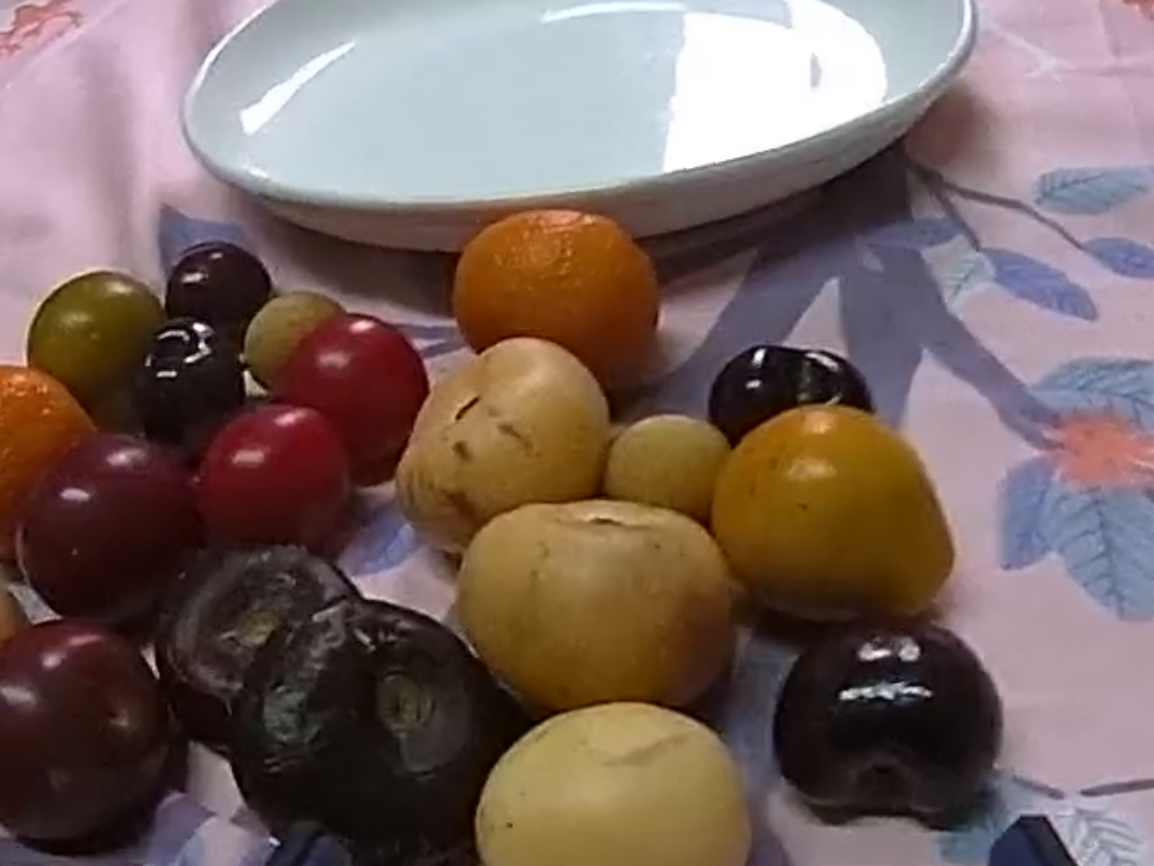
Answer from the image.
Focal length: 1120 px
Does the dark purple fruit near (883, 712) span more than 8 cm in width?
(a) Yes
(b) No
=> b
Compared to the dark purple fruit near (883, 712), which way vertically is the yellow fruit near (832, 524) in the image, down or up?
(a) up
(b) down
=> a
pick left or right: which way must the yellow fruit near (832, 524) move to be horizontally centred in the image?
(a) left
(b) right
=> a
